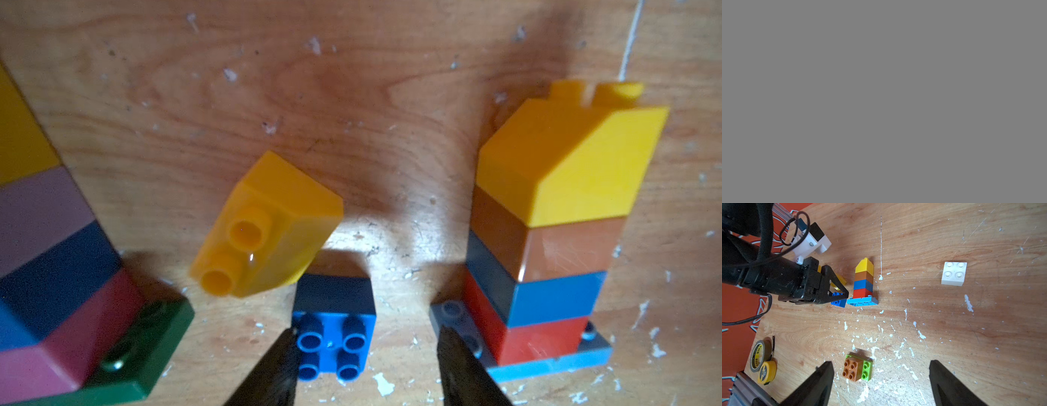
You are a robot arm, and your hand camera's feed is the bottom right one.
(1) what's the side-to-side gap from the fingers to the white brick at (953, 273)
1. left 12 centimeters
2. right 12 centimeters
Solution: 2
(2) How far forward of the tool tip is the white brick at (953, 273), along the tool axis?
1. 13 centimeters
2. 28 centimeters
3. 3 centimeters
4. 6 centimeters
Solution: 1
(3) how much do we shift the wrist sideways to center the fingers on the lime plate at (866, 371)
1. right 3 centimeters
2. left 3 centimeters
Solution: 2
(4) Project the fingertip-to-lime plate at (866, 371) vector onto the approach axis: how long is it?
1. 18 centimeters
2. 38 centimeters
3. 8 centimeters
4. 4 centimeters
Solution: 3
